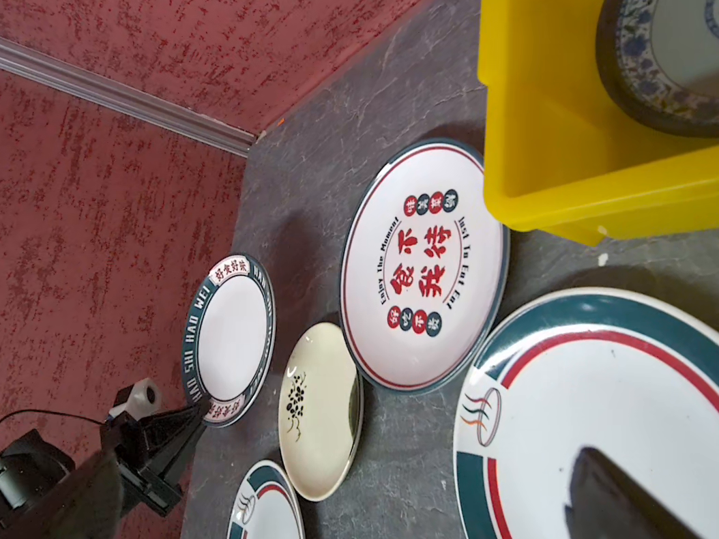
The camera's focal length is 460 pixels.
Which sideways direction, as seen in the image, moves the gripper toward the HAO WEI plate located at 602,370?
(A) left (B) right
B

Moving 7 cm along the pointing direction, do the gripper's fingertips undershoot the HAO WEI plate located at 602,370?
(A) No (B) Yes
B

